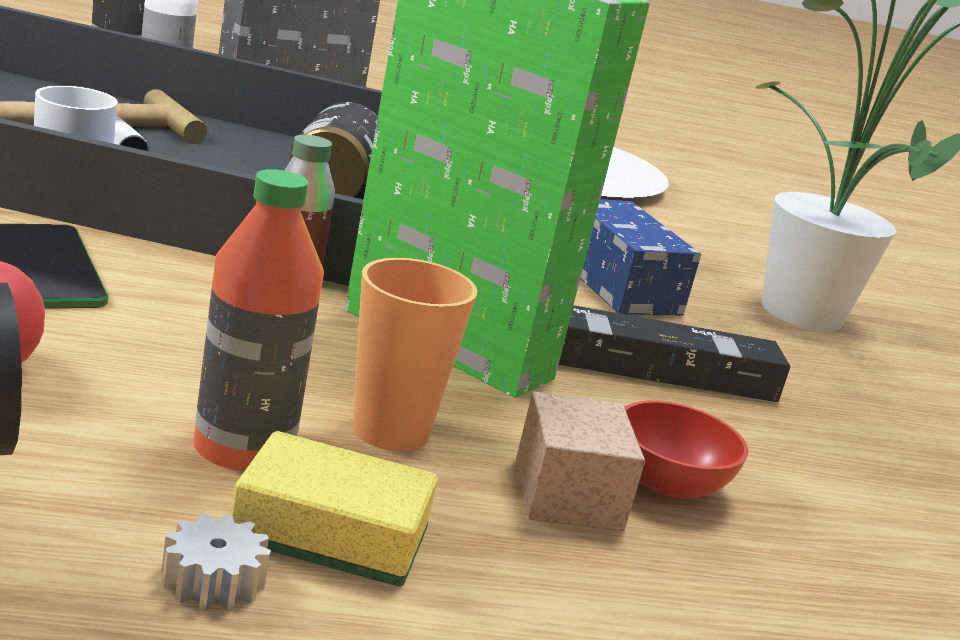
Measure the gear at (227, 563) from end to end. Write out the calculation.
Actual span ≈ 5.4 cm
Edges: (163, 556), (267, 568)
Apparent span = √((267 - 163)² + (568 - 556)²) = 105 px
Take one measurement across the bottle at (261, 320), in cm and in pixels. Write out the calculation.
Actual span ≈ 6.3 cm
Edges: (208, 313), (314, 327)
Apparent span = √((314 - 208)² + (327 - 313)²) = 107 px
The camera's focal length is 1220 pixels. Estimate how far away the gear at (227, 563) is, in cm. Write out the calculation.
Depth = focal length · actual span / apparent span = 1220 · 5.4 / 105 = 62.7 cm
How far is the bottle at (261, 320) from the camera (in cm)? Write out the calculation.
Depth = focal length · actual span / apparent span = 1220 · 6.3 / 107 = 71.8 cm
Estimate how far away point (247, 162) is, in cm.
128.1
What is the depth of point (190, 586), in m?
0.623
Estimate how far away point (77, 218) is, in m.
1.043
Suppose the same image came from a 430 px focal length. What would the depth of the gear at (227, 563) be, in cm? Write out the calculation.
Depth = focal length · actual span / apparent span = 430 · 5.4 / 105 = 22.1 cm
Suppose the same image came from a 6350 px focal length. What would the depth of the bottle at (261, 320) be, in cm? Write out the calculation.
Depth = focal length · actual span / apparent span = 6350 · 6.3 / 107 = 373.9 cm
